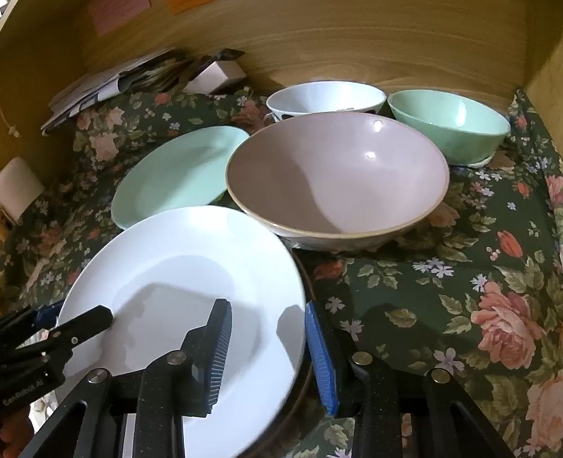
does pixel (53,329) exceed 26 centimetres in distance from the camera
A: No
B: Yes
A: No
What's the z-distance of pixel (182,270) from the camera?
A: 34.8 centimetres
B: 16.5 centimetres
B: 16.5 centimetres
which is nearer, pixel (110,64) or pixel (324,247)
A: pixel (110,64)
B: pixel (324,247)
B: pixel (324,247)
